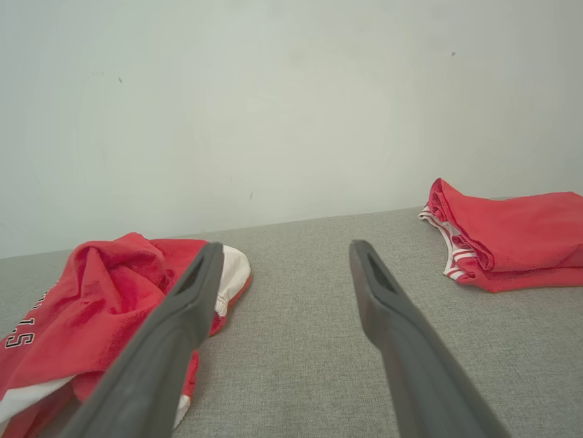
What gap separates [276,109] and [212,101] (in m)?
0.115

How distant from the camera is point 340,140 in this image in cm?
58.6

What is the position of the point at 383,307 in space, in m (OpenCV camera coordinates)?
(0.024, 0.023, 0.081)

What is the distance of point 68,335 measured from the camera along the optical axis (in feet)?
0.664

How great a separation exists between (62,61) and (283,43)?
15.42 inches

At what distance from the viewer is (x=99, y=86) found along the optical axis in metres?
0.579

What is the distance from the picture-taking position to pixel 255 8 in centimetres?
52.0

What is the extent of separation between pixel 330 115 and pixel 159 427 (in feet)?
1.860

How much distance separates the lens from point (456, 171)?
1.939ft

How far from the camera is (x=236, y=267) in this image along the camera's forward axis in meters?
0.314

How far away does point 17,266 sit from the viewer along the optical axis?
487 millimetres

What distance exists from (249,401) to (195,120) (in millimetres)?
507

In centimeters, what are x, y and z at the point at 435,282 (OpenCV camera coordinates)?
(13.6, 6.0, 29.3)

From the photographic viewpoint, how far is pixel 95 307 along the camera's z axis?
0.705 ft

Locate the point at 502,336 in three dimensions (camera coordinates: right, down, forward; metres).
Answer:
(0.162, 0.089, 0.229)

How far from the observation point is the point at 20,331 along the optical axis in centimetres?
24.3

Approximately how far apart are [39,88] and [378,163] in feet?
2.100

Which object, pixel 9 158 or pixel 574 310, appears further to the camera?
pixel 9 158

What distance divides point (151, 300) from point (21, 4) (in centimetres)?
64.1

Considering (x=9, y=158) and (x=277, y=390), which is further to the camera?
(x=9, y=158)

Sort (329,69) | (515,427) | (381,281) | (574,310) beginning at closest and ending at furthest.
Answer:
1. (381,281)
2. (515,427)
3. (574,310)
4. (329,69)

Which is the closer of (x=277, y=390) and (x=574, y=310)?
(x=277, y=390)

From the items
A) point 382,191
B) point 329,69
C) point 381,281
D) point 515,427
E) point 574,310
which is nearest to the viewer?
point 381,281
